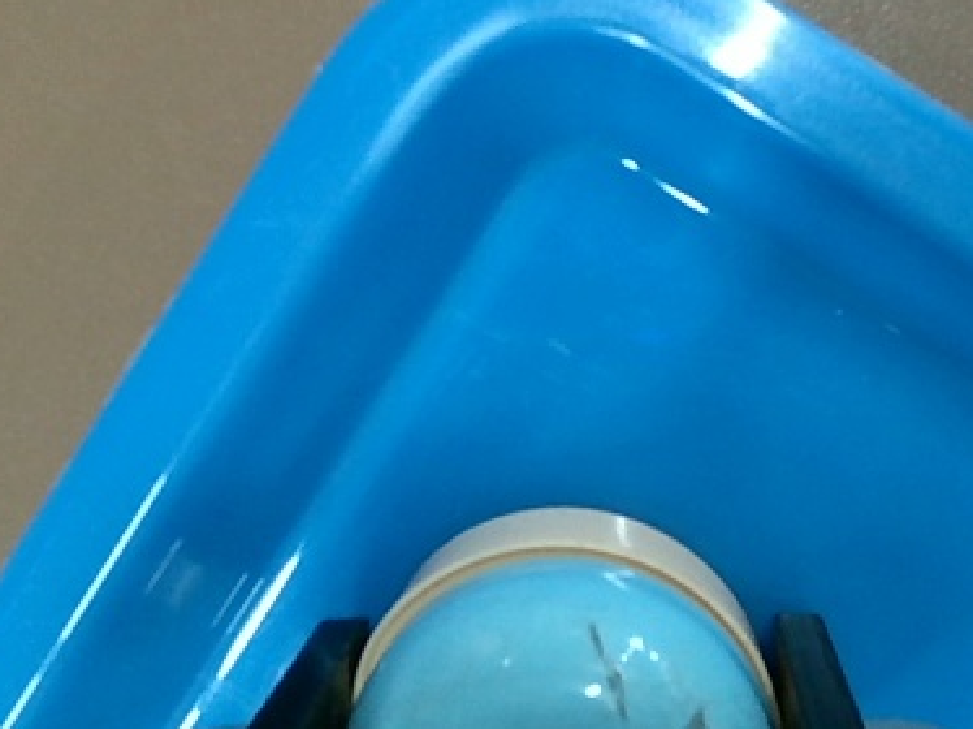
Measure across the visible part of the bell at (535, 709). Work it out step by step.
Physical size ≈ 5.6 cm
Endpoints: (352, 709), (779, 709)
Apparent size = 779 - 352 = 427 px
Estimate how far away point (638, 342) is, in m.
0.157
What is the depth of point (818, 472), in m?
0.156
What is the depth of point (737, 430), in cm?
15.7
